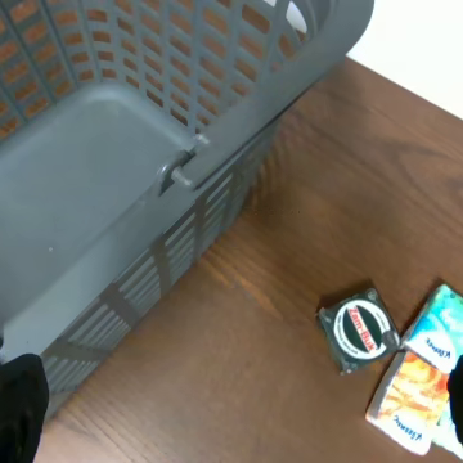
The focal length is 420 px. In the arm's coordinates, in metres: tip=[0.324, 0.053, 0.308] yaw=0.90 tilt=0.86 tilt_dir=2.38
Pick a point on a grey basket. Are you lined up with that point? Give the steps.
Grey basket: pixel (103, 103)
Going straight down, the gripper lands at: (204, 402)
Offset right in the picture ≈ -0.128 m
Offset up in the picture ≈ 0.308 m
Picture right, in the arm's axes = (cos(yaw), sin(yaw)) = (cos(0.90), sin(0.90)) = (0.622, 0.783)
Picture up, in the arm's axes = (-sin(yaw), cos(yaw)) = (-0.783, 0.622)
Move = offset right × picture right + offset up × picture up = -0.128 × (0.622, 0.783) + 0.308 × (-0.783, 0.622) = (-0.321, 0.091) m
New position = tip + move = (0.324, 0.053) + (-0.321, 0.091) = (0.003, 0.144) m
Distance to move = √((-0.321)² + 0.091²) = 0.334 m
Lined up (within 0.02 m)? 0.334 ≥ 0.02, so no
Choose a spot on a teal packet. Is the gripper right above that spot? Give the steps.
Teal packet: pixel (445, 328)
Going straight down, the gripper lands at: (204, 402)
Offset right in the picture ≈ 0.228 m
Offset up in the picture ≈ 0.067 m
Picture right, in the arm's axes = (cos(yaw), sin(yaw)) = (cos(0.90), sin(0.90)) = (0.622, 0.783)
Picture up, in the arm's axes = (-sin(yaw), cos(yaw)) = (-0.783, 0.622)
Move = offset right × picture right + offset up × picture up = 0.228 × (0.622, 0.783) + 0.067 × (-0.783, 0.622) = (0.089, 0.220) m
New position = tip + move = (0.324, 0.053) + (0.089, 0.220) = (0.413, 0.273) m
Distance to move = √(0.089² + 0.220²) = 0.237 m
Lined up (within 0.02 m)? 0.237 ≥ 0.02, so no
